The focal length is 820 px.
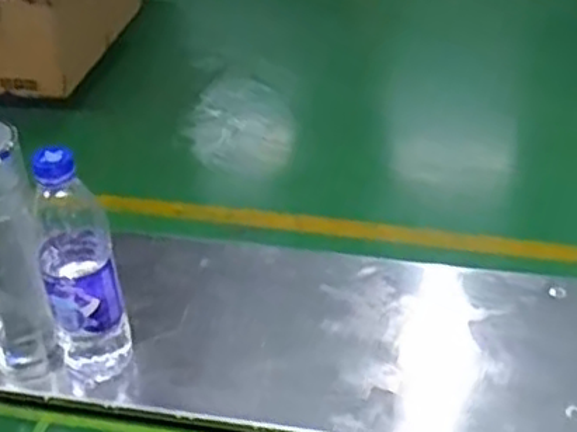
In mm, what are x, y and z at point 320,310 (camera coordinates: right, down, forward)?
(33, 96, 840)

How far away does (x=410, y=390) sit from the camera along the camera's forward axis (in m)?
0.76

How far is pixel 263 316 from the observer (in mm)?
841

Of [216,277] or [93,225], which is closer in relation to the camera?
[93,225]

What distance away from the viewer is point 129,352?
2.552 ft

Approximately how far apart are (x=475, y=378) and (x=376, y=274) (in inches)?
6.32

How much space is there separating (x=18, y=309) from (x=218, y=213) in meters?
1.56

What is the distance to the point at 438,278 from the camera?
0.86m

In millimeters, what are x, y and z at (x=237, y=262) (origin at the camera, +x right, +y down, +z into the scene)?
(-55, 51, 898)

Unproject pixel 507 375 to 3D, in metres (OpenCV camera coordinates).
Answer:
(0.200, 0.146, 0.765)

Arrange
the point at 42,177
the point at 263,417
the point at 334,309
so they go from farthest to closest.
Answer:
1. the point at 334,309
2. the point at 263,417
3. the point at 42,177

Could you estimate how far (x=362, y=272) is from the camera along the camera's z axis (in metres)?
0.88

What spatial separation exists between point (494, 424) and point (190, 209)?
5.344 feet

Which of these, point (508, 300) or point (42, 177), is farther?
point (508, 300)

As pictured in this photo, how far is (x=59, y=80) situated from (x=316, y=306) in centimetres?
214.0

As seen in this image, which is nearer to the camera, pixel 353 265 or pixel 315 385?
pixel 315 385

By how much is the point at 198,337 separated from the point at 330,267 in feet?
0.54

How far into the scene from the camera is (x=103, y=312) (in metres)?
0.71

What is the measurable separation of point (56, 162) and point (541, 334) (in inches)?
18.90

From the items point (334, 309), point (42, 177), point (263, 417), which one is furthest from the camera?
point (334, 309)

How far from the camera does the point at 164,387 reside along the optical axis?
0.78 metres

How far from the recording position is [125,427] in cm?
73.7

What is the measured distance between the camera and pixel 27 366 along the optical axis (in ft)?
2.57
